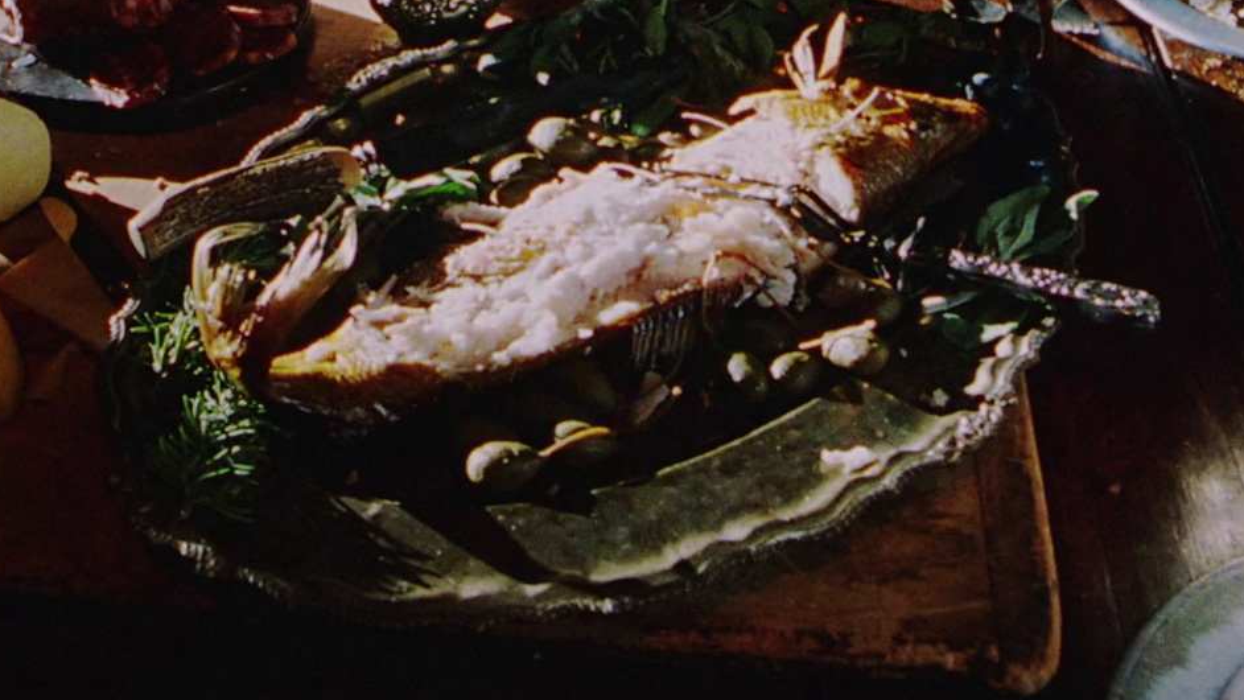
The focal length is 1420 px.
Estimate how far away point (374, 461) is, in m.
0.70
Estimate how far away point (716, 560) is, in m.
0.62
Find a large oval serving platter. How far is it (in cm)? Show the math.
Pixel: (627, 510)
Edges: (153, 536), (1050, 325)
Size in pixels = √((1050 − 153)² + (536 − 325)²) = 921 px
Physical size ≈ 41.8 cm
Depth = focal length × physical size / size in pixels = 1420 × 41.8 / 921 = 64.4 cm
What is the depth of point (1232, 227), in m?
0.83
